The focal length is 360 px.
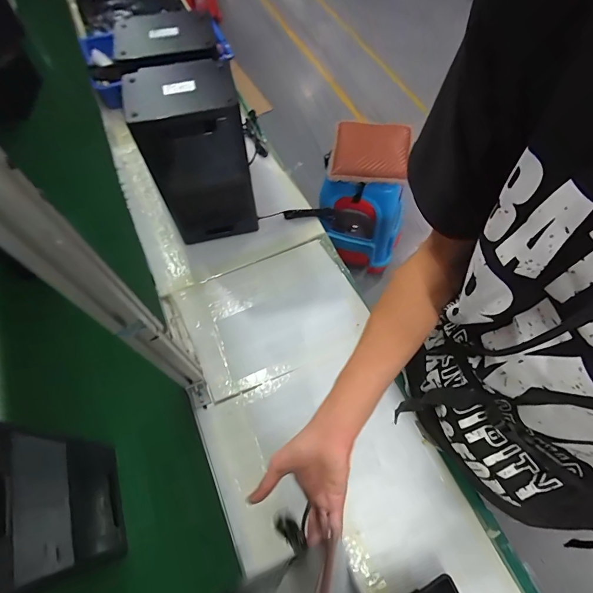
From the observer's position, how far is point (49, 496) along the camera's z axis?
0.482 metres

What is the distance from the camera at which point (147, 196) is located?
0.995 m

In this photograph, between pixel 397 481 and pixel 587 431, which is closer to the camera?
pixel 587 431

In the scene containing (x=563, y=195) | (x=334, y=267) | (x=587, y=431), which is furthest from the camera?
(x=334, y=267)

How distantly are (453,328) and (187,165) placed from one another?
561 millimetres

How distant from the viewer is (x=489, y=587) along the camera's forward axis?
1.969 ft

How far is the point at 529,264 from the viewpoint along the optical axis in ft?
0.780

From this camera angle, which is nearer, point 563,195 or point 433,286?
point 563,195

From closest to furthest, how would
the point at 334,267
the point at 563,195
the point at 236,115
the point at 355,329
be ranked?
the point at 563,195
the point at 236,115
the point at 355,329
the point at 334,267

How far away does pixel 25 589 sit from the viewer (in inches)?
15.41

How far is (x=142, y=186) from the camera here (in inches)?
39.46

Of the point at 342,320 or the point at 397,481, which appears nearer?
the point at 397,481

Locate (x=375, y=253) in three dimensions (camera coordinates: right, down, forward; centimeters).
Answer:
(35.3, -19.3, 161.3)

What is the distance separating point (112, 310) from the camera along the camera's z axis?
1.397 feet

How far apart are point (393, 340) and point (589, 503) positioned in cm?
24.0

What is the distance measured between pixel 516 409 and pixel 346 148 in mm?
1160

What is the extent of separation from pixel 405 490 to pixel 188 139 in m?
0.746

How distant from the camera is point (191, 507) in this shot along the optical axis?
2.226ft

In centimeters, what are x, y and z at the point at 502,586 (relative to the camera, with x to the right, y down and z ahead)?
(34.2, 48.1, 60.1)

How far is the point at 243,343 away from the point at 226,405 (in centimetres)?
12.9

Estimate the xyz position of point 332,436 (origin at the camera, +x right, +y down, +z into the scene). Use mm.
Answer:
(42, 167, 431)

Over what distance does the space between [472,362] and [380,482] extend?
394 millimetres

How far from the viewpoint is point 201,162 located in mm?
701
